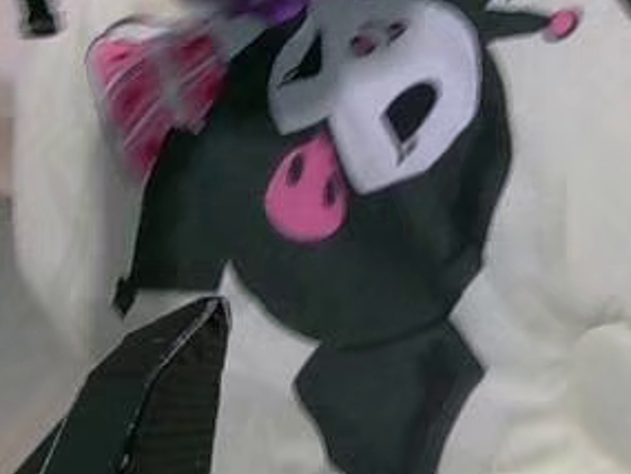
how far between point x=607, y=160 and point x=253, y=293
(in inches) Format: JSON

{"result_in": 4.8}

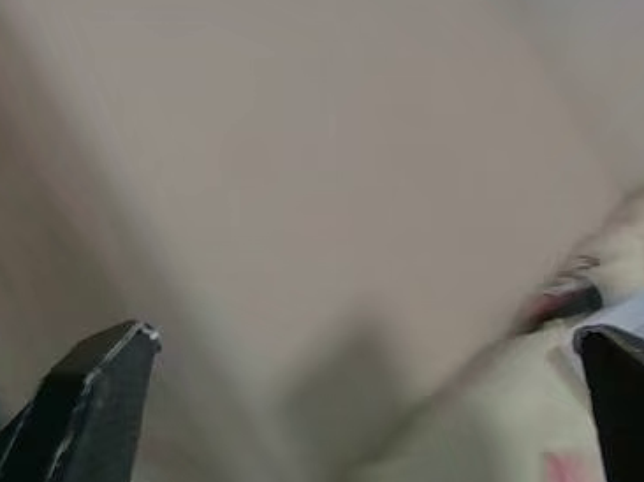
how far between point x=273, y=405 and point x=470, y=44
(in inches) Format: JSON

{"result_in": 21.4}

